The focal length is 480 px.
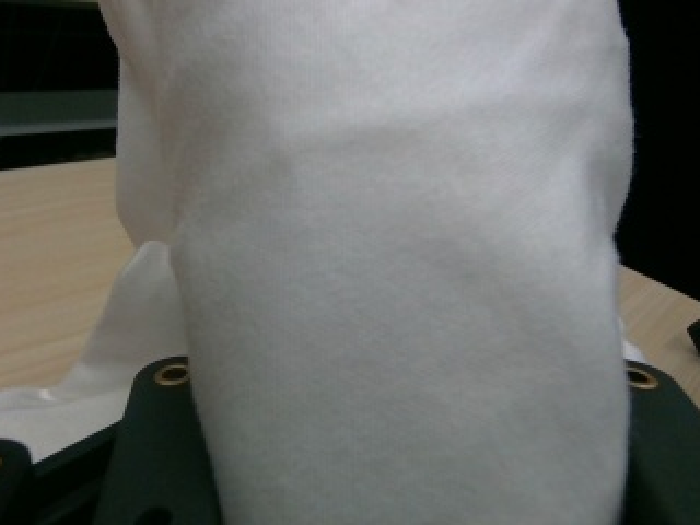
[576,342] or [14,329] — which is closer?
[576,342]

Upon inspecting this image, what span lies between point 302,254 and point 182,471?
1.34 inches

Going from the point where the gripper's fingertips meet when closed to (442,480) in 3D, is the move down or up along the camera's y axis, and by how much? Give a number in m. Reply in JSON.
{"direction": "down", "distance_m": 0.017}

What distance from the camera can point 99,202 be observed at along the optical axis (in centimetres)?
36.0

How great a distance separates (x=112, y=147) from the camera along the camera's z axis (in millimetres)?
2225

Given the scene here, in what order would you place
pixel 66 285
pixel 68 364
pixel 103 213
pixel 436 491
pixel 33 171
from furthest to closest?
pixel 33 171
pixel 103 213
pixel 66 285
pixel 68 364
pixel 436 491

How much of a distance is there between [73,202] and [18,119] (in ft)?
5.502

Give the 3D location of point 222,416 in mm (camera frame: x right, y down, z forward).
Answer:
(-16, 20, 60)

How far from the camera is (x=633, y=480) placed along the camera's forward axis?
0.207 feet

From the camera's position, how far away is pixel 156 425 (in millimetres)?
71

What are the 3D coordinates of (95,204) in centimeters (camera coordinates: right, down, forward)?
(-19.6, -4.5, 35.6)

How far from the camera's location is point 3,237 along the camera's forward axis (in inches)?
11.86

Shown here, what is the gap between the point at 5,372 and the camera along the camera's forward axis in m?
0.211

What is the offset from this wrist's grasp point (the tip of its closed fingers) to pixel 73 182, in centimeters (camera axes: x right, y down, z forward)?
(-23.4, -7.3, 26.8)

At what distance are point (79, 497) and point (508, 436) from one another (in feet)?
0.210

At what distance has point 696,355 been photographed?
0.306 metres

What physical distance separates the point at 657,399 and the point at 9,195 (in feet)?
1.364

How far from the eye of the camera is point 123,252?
1.009 ft

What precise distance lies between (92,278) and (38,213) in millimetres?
99

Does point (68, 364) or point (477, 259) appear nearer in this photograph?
point (477, 259)

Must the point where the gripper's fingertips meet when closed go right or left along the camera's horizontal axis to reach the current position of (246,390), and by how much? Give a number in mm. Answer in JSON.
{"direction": "left", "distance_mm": 18}

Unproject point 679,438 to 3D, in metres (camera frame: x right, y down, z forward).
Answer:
(0.047, 0.025, 0.069)

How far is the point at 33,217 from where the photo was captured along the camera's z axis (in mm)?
328

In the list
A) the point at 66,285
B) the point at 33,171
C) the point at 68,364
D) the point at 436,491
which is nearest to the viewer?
the point at 436,491

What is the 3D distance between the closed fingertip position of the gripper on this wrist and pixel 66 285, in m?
0.232
